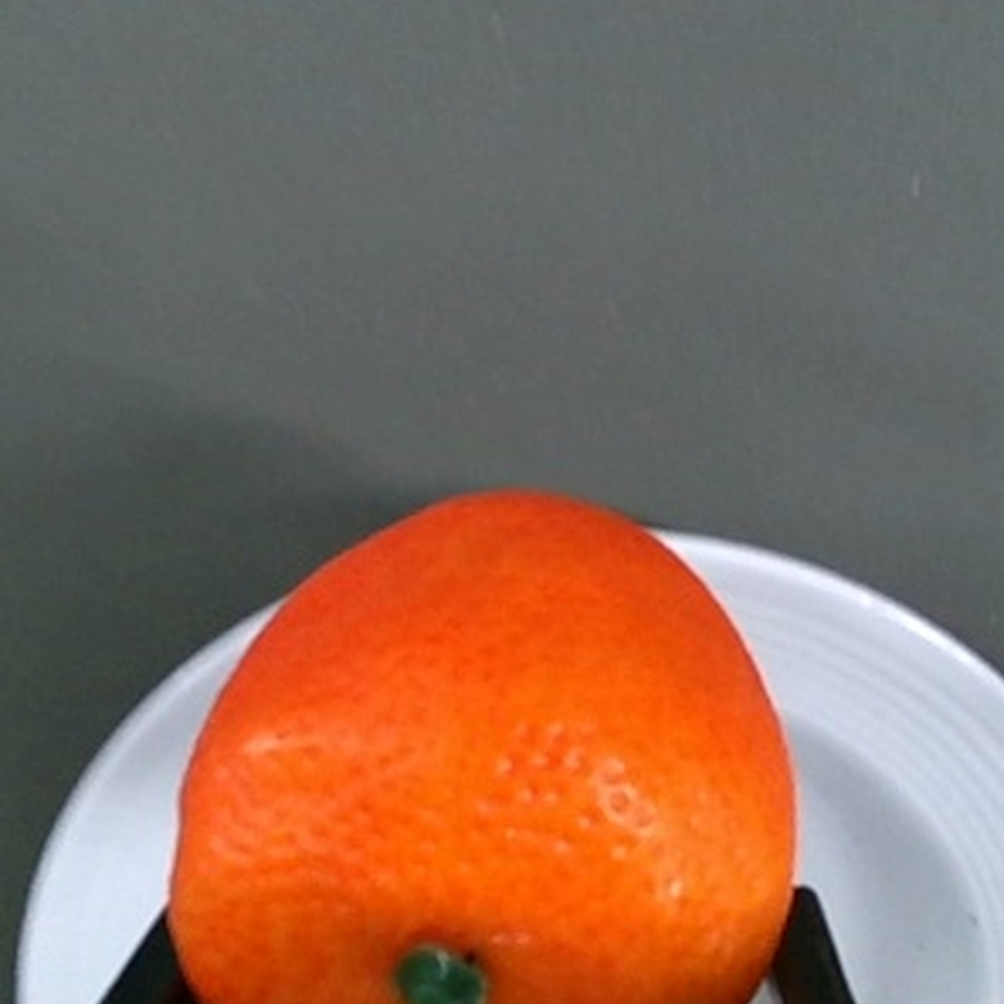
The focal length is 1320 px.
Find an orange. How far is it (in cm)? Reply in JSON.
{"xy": [483, 876], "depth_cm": 11.8}
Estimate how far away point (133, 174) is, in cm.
23.5
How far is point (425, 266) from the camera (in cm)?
24.1
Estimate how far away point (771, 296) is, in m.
0.245
